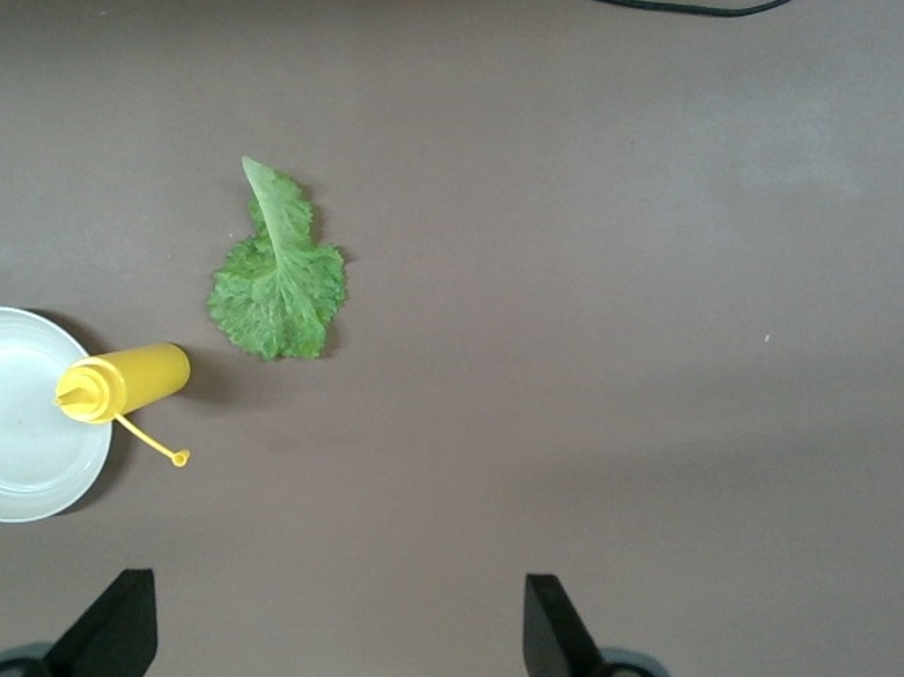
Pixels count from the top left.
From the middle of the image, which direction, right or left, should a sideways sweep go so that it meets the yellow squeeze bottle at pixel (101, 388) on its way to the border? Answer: Left
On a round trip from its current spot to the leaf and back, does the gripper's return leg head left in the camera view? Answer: No
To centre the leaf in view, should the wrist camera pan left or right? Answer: Left
